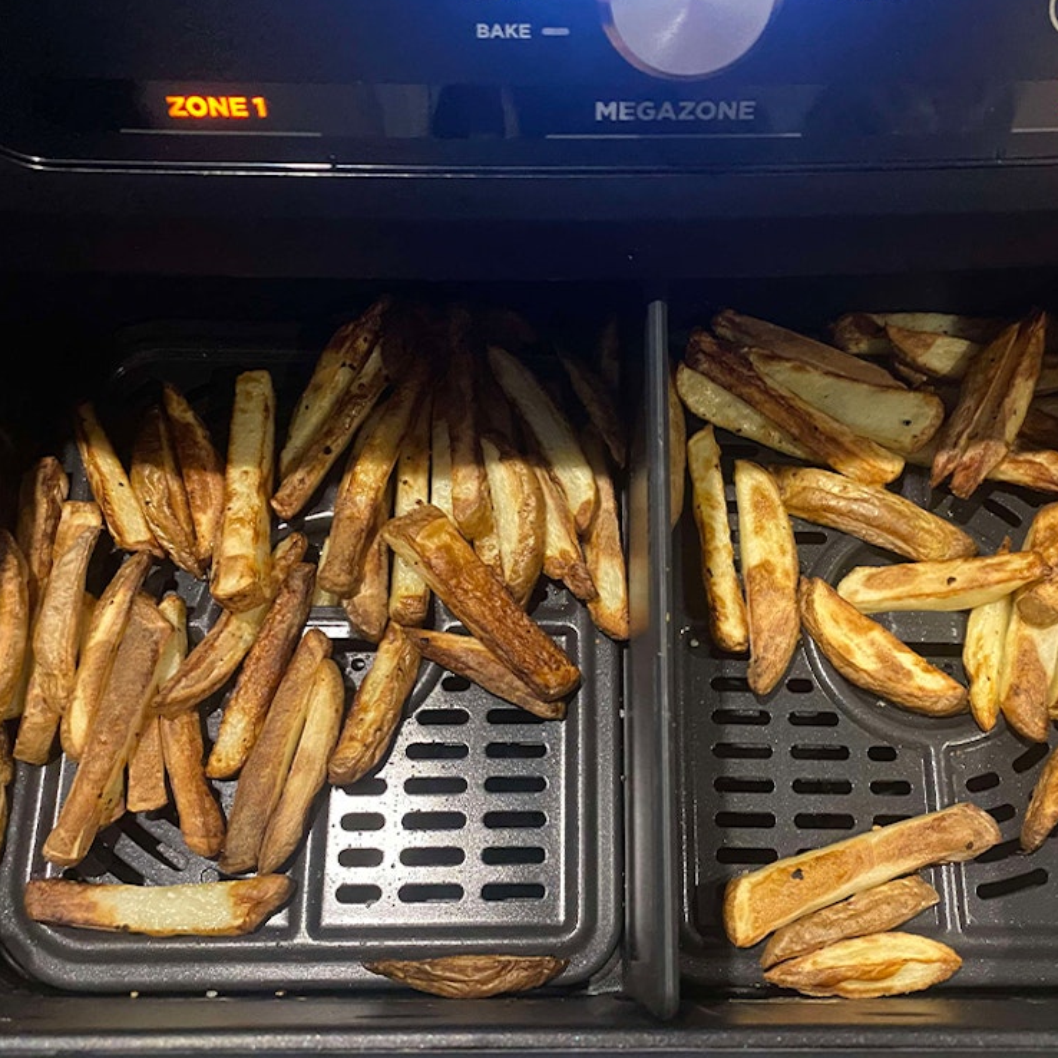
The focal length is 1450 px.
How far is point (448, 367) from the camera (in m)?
0.501
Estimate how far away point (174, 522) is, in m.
0.473
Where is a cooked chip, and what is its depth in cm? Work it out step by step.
Location: (159, 905)
Edges: (25, 905), (284, 903)
Size in pixels = √((284 - 25)² + (905 - 903)²) = 259 px
Real size ≈ 7.6 cm
Distance from the camera = focal length × real size / size in pixels = 1450 × 7.6 / 259 = 42.5 cm
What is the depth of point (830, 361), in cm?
48.8
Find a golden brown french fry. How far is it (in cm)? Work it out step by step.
Location: (850, 868)
Edges: (724, 915), (992, 817)
Size in pixels = √((992 - 724)² + (915 - 817)²) = 285 px
Real size ≈ 8.5 cm
Distance from the camera = focal length × real size / size in pixels = 1450 × 8.5 / 285 = 43.2 cm
